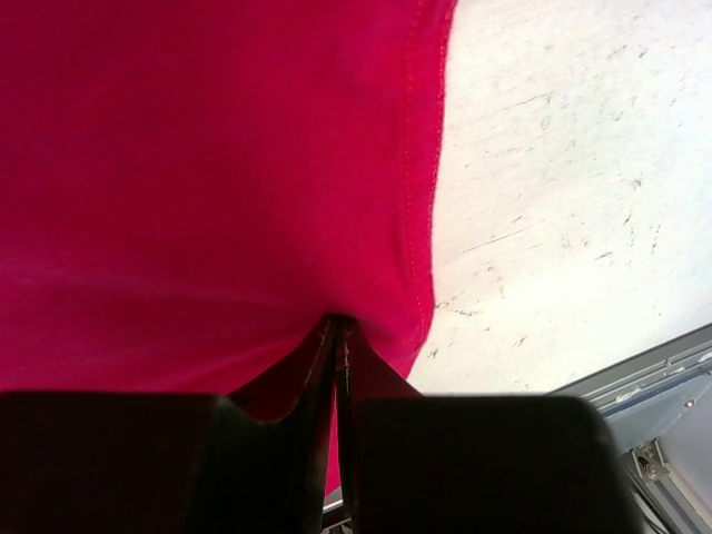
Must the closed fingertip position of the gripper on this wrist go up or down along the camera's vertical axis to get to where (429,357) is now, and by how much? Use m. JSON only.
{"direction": "down", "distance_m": 0.021}

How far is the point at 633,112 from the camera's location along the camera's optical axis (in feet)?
0.430

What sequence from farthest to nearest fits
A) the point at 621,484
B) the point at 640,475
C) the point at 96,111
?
the point at 640,475, the point at 96,111, the point at 621,484

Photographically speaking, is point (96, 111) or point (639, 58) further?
point (639, 58)

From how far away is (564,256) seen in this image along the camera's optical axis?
17.4 cm

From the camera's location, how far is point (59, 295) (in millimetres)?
107

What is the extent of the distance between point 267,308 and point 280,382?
0.169 feet

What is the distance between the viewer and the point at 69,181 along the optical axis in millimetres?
90

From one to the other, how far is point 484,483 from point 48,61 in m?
0.094

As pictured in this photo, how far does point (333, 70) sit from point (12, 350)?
109 millimetres

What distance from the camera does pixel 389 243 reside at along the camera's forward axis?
13.2cm

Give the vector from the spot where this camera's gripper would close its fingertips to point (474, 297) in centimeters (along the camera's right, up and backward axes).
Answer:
(5.3, 0.7, -2.2)

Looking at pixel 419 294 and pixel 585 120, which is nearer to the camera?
pixel 585 120

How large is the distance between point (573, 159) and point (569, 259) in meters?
0.054

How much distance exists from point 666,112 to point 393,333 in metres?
0.115

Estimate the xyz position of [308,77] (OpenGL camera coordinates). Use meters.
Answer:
(-0.010, 0.041, -0.091)

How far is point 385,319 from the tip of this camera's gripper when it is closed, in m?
0.018

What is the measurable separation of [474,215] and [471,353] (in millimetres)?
88

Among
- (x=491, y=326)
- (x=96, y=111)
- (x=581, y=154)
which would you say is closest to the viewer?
(x=96, y=111)

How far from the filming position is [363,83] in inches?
3.78

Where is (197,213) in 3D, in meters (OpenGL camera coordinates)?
(-0.038, 0.015, -0.104)

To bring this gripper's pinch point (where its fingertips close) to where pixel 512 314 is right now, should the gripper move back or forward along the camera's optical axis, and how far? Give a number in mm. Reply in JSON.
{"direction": "forward", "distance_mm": 43}

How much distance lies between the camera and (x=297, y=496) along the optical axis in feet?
0.211

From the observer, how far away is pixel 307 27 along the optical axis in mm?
85

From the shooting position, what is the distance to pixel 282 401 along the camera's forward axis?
7.4 cm

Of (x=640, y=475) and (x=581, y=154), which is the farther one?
(x=640, y=475)

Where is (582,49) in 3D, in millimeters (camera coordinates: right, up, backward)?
(57, 57, -109)
